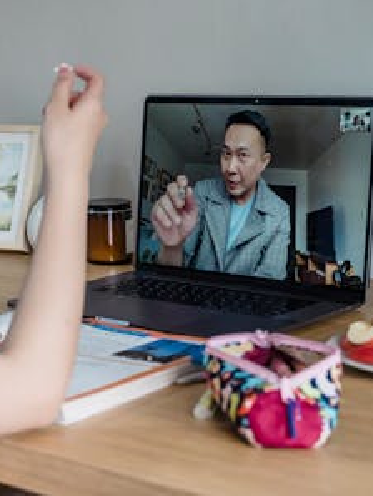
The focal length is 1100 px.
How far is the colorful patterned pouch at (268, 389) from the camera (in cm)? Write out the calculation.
Edges: (194, 407), (339, 406)
Actual size across the view ≈ 12.1 cm
Apparent size = √((339 − 194)² + (407 − 406)²) = 145 px
Distance = focal length × actual size / apparent size = 1100 × 12.1 / 145 = 91.8 cm
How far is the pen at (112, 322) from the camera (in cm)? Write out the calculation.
Edges: (94, 319), (129, 323)
Actual size across the view ≈ 4.3 cm
Apparent size = √((129 − 94)² + (323 − 319)²) = 35 px
Distance = focal length × actual size / apparent size = 1100 × 4.3 / 35 = 135.1 cm
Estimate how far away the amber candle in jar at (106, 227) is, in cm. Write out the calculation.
Edges: (109, 198), (108, 264)
Actual size across the view ≈ 10.5 cm
Apparent size = √((109 − 108)² + (264 − 198)²) = 66 px
Distance = focal length × actual size / apparent size = 1100 × 10.5 / 66 = 175.0 cm
